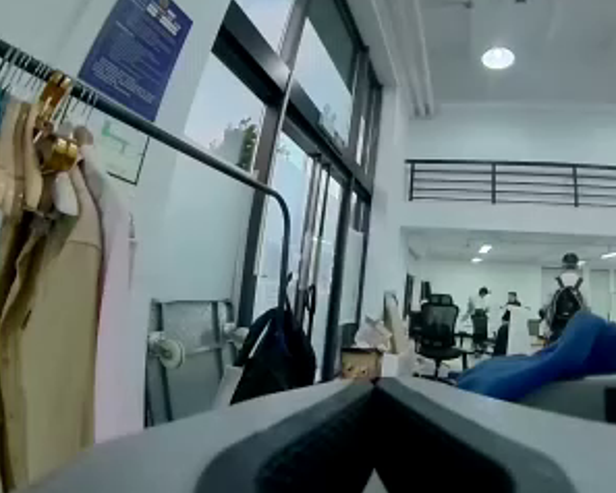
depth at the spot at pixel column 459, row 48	3979 mm.
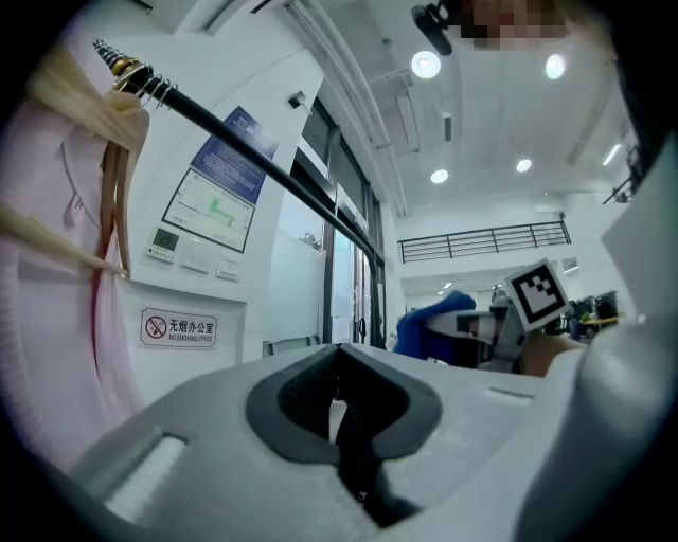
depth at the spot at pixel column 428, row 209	4610 mm.
